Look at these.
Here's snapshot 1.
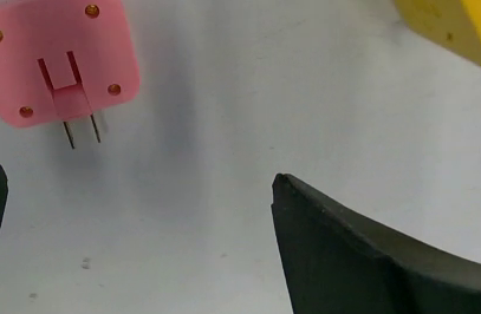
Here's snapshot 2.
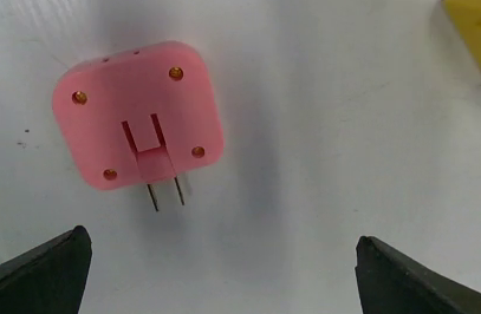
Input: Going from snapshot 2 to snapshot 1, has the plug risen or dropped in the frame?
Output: Risen.
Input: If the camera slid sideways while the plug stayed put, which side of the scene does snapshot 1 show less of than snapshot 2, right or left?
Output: Left.
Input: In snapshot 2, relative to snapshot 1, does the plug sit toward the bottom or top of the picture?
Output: Bottom.
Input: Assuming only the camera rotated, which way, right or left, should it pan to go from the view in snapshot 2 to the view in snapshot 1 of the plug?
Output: Right.
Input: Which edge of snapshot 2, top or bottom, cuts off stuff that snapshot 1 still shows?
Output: Bottom.
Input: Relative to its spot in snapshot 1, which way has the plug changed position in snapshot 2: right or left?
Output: Right.
